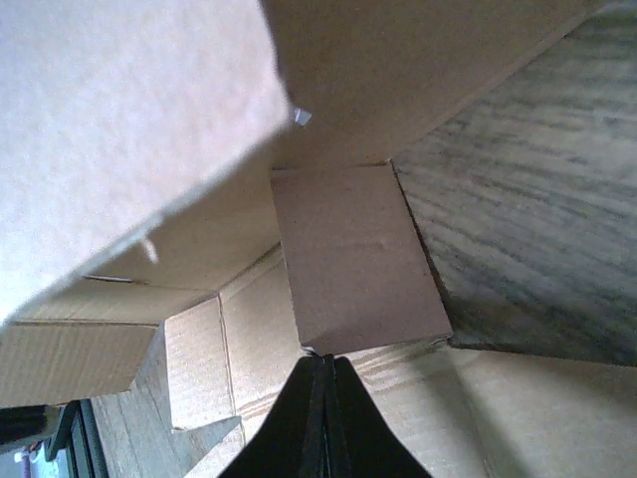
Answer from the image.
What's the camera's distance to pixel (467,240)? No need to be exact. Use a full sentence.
Seen from the camera, pixel (467,240) lies at a depth of 0.10 meters.

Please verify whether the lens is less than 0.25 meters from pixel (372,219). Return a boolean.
True

